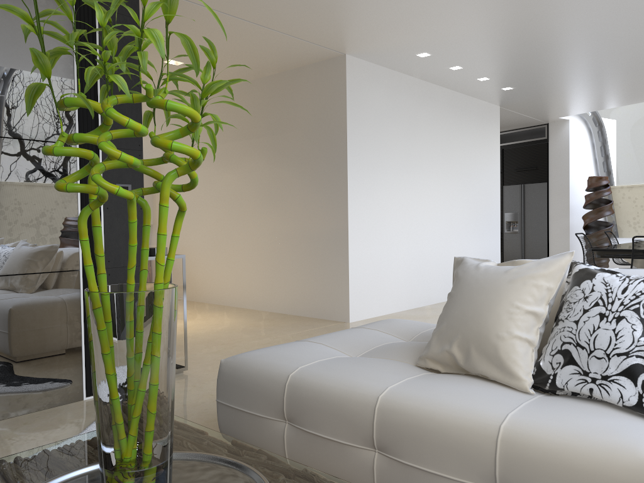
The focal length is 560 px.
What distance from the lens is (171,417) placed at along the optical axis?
127cm

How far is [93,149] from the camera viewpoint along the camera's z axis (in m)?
3.52

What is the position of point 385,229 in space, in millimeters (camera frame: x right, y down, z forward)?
(743, -137, 6555)

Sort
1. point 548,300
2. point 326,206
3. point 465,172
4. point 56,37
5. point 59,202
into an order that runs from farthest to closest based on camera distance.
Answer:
point 465,172, point 326,206, point 59,202, point 548,300, point 56,37

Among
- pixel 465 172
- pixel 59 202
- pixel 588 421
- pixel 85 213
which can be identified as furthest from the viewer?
pixel 465 172

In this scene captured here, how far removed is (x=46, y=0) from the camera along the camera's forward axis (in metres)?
3.29

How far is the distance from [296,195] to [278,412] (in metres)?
4.42

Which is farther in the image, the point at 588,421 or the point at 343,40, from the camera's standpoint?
the point at 343,40

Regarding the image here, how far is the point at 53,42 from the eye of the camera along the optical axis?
3.32 metres

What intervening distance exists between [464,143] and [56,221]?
6012 mm

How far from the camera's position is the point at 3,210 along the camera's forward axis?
313 cm

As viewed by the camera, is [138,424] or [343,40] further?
[343,40]

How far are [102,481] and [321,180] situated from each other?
523 centimetres

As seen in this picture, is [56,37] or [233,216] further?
[233,216]

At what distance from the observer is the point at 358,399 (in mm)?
2052

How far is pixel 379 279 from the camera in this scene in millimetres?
6478

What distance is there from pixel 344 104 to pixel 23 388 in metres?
4.14

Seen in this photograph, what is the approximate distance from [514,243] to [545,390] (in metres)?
9.64

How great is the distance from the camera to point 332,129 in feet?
20.2

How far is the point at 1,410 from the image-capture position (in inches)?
123

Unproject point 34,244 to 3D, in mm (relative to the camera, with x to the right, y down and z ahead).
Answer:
(-1677, 17, 3258)

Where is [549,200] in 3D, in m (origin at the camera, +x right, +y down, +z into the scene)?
(4.26, -0.76, 10.46)

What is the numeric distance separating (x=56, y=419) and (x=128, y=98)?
2697 mm
